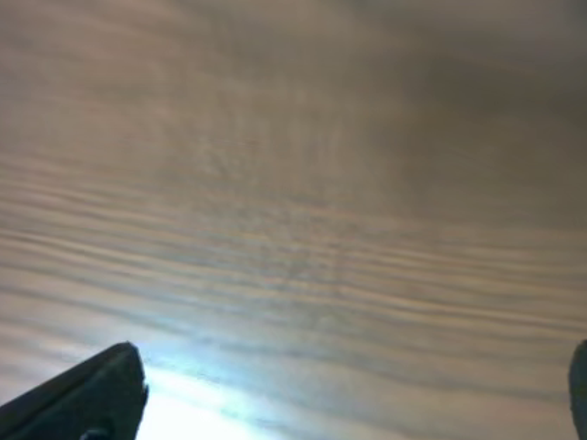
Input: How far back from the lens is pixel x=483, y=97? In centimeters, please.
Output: roughly 23.0 centimeters
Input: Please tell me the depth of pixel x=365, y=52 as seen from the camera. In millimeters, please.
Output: roughly 239 millimeters
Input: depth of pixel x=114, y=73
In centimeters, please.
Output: roughly 25.5 centimeters
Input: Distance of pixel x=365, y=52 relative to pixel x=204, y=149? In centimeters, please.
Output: roughly 9.9 centimeters
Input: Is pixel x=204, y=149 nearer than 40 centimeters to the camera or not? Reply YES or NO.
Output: YES
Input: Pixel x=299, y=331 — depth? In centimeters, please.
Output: roughly 23.6 centimeters
